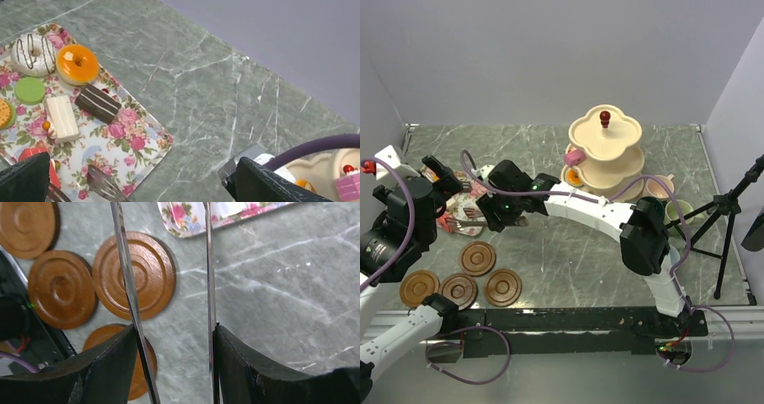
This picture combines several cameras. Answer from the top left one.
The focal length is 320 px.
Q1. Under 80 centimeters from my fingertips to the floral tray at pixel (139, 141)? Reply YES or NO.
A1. YES.

